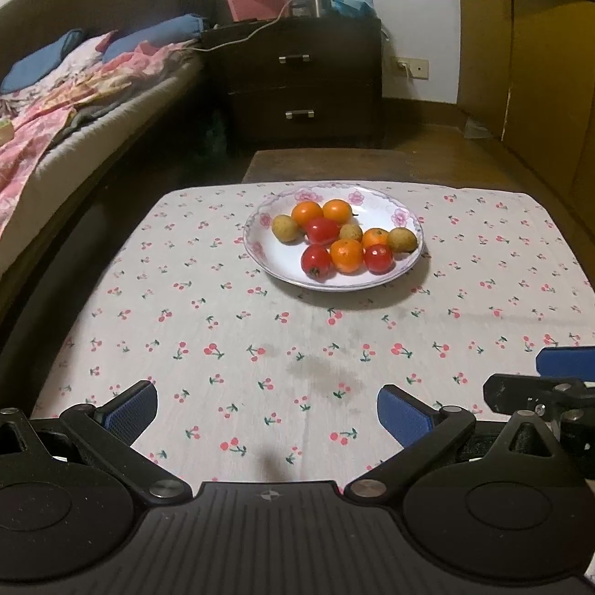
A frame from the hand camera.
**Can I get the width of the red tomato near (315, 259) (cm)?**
My estimate is 3.1cm.

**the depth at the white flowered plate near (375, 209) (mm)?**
It's about 379mm away.

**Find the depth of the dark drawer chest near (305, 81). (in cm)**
Roughly 90.9cm from the viewpoint.

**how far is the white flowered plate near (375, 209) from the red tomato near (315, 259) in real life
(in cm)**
About 12.7cm apart.

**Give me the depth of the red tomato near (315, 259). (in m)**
I'd estimate 0.314m.

